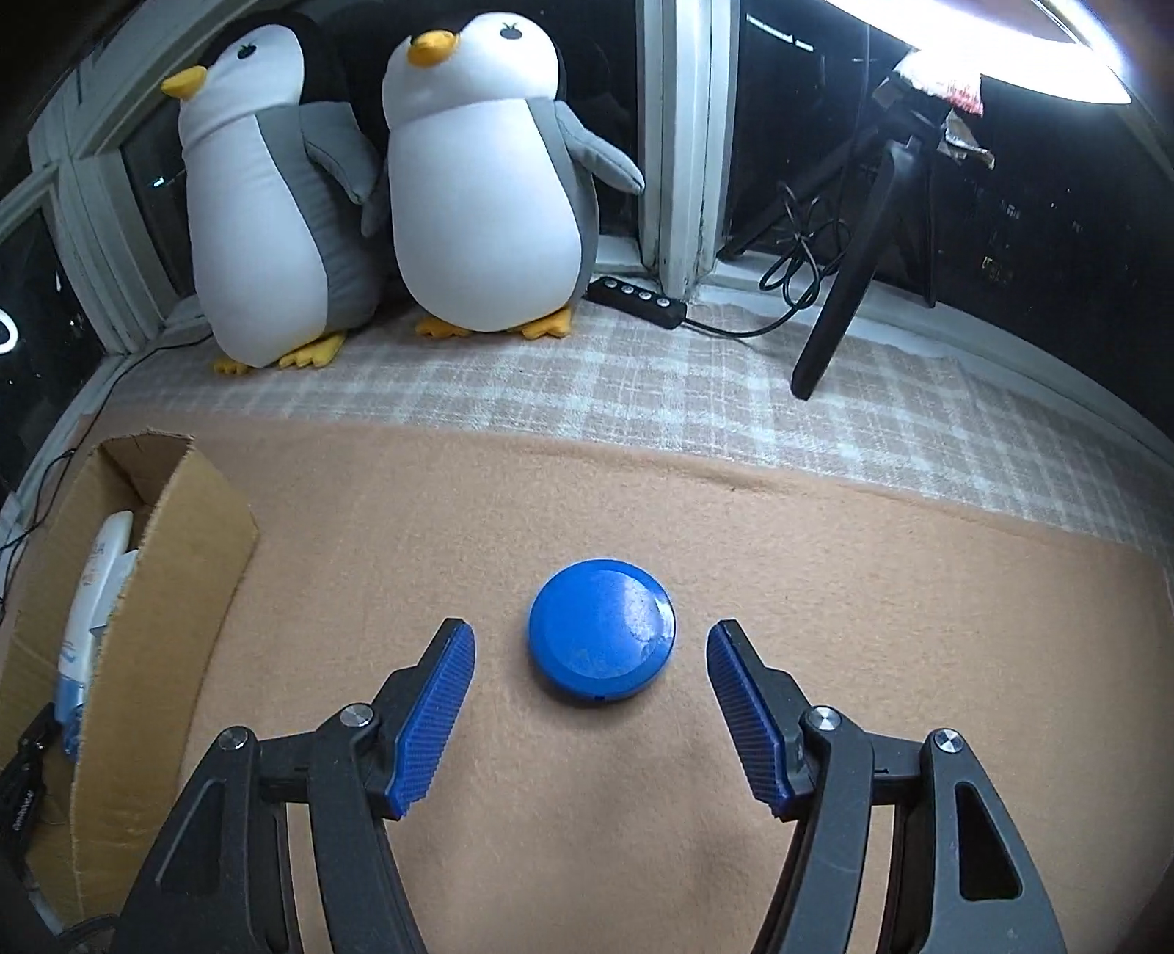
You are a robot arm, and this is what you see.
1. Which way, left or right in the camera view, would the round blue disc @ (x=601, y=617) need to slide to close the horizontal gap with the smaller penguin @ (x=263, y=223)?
Left
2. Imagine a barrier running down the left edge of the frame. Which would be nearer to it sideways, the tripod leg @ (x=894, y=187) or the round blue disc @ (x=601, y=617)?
The round blue disc
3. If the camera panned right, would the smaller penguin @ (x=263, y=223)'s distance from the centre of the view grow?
Yes
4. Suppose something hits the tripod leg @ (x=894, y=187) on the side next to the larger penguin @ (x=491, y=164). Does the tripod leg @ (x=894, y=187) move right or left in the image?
Right
